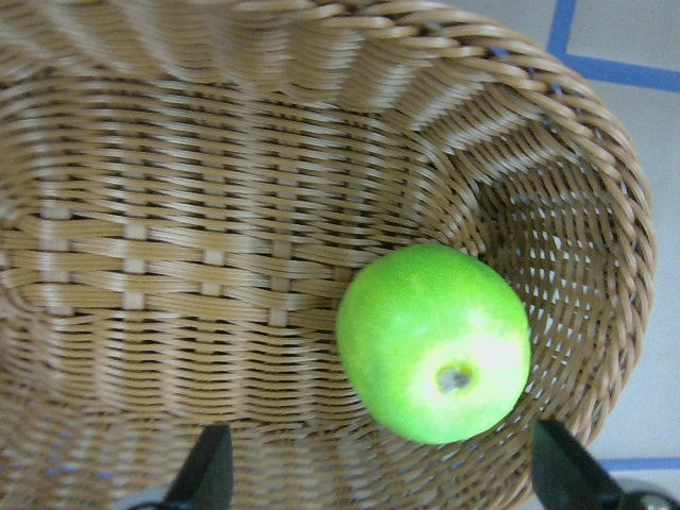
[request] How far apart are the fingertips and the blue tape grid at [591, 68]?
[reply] approx 20.5 centimeters
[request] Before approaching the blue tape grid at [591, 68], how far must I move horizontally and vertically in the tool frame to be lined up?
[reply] right: 11.1 centimeters / up: 14.0 centimeters
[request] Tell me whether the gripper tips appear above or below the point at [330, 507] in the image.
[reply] above
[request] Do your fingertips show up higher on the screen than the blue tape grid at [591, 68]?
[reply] no
